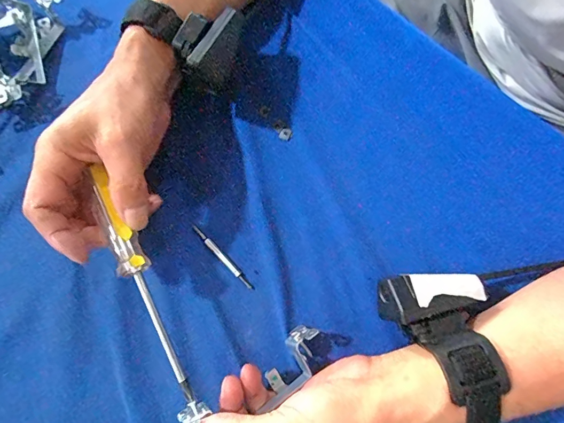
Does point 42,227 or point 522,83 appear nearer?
point 42,227

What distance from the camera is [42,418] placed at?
0.989ft

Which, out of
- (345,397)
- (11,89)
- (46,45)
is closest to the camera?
(345,397)

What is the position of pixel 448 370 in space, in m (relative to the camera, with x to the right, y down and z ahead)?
(0.098, 0.094, 0.235)

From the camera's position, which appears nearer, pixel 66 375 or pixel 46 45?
pixel 66 375

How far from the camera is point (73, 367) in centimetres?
31.0

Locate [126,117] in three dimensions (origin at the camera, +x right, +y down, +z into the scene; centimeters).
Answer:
(-10.5, -6.3, 26.9)

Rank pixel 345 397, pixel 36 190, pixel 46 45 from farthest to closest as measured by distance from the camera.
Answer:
pixel 46 45 > pixel 36 190 > pixel 345 397

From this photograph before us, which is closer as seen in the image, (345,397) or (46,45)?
(345,397)

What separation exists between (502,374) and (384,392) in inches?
2.78

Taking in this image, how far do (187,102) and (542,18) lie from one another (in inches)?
10.27

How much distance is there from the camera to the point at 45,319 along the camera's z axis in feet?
1.041

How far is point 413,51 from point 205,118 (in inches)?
10.35

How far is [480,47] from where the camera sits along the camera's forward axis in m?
0.454

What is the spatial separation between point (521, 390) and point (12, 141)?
1.421ft

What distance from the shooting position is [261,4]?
1.219 feet

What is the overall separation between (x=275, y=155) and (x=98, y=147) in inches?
6.39

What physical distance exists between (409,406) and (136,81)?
276 mm

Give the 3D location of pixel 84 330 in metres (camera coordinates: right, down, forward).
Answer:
(-0.156, 0.094, 0.314)

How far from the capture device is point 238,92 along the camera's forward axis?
35.6cm

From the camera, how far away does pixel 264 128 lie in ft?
1.213

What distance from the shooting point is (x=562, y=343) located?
24.0 centimetres

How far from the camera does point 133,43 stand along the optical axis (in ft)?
0.970
